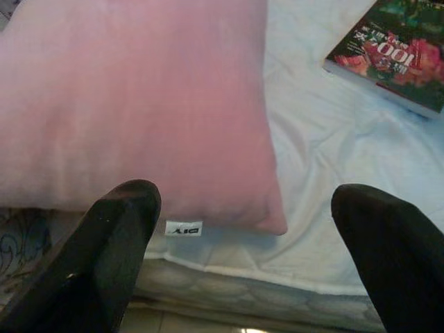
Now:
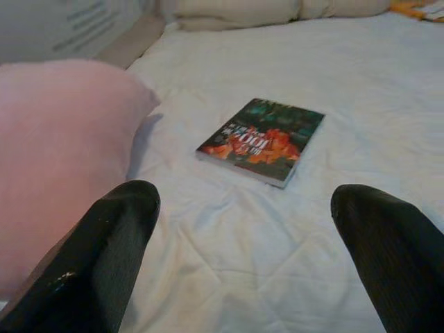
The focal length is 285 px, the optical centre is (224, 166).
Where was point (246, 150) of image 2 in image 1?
[388, 66]
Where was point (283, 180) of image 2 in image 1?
[438, 111]
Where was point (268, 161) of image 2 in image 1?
[418, 85]
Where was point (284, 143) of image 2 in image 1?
[434, 61]
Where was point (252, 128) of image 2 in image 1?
[391, 35]
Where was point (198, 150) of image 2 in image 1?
[328, 59]
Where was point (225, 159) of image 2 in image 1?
[365, 76]
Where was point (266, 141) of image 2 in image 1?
[411, 55]
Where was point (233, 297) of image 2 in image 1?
hidden
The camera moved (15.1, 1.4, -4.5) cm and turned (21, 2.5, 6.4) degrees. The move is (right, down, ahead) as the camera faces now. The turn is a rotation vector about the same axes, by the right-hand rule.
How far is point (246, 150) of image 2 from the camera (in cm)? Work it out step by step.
Match in image 1: (388, 66)
Lens distortion: small
Without the rotation = (388, 66) rotated by (-21, -2.5, -6.4) degrees = (356, 160)
Shift in x = 356 − 246 = 110 px
Pixels from centre = 356 − 224 = 132 px
Depth = (focal length × move right − pixels from centre × move ahead) / shift = (285 × 15.1 − 132 × (-4.5)) / 110 = (4303.5 − (-594)) / 110 = 4897.5 / 110 = 44.5 cm
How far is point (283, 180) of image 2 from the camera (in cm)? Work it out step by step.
Match in image 1: (438, 111)
Lens distortion: small
Without the rotation = (438, 111) rotated by (-21, -2.5, -6.4) degrees = (414, 195)
Shift in x = 414 − 283 = 131 px
Pixels from centre = 414 − 224 = 190 px
Depth = (focal length × move right − pixels from centre × move ahead) / shift = (285 × 15.1 − 190 × (-4.5)) / 131 = (4303.5 − (-855)) / 131 = 5158.5 / 131 = 39.4 cm
